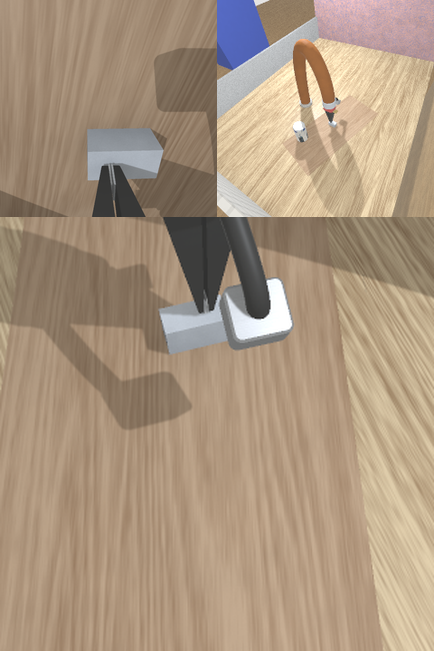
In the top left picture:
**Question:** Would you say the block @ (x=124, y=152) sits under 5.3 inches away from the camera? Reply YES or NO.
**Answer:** YES

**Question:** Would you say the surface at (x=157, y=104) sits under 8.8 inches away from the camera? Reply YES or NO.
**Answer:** YES

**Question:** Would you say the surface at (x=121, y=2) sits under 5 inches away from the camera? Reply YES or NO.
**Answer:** YES

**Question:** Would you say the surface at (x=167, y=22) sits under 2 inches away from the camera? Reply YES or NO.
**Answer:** NO

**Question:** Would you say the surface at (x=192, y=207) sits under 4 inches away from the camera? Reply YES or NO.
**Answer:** NO

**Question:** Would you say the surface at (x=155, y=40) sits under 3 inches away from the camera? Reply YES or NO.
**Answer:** NO

